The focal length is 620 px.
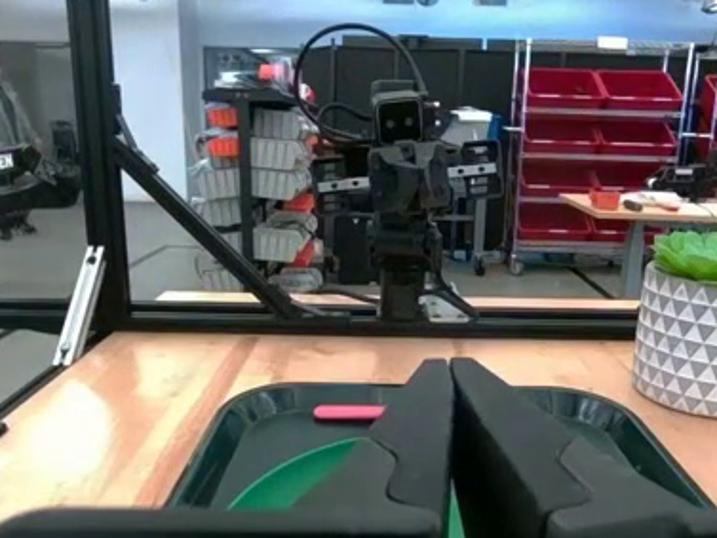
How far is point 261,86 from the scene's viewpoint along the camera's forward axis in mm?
2647

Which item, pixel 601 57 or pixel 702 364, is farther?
pixel 601 57

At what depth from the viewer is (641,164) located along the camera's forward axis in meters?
4.22

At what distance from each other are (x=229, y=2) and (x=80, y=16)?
5085 millimetres

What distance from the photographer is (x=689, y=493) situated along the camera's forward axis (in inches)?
15.60

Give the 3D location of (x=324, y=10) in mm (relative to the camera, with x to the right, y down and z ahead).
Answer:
(-287, -2213, 5302)

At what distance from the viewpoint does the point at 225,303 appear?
81.0 cm

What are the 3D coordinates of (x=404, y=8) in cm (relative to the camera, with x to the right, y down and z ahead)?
(39.7, -223.8, 529.3)

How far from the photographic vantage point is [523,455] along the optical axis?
0.07 m

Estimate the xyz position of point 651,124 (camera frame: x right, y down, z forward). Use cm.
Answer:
(206.0, -101.5, 423.6)

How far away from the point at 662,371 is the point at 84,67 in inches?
26.56

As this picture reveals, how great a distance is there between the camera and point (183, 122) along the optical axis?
5.23 metres

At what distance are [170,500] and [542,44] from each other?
14.445 ft

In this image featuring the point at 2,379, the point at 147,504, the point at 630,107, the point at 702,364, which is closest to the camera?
the point at 147,504

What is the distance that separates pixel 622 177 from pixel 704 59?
1.05m

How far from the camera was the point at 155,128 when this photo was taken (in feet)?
17.10

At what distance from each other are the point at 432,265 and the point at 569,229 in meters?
3.81

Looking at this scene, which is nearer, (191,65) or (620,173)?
(620,173)

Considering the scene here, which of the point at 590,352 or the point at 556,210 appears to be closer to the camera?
the point at 590,352

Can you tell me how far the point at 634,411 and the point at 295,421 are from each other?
30.9 centimetres

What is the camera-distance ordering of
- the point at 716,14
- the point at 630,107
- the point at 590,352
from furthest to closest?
the point at 716,14 → the point at 630,107 → the point at 590,352

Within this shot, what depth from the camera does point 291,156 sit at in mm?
2694

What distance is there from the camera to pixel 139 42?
514.1 centimetres
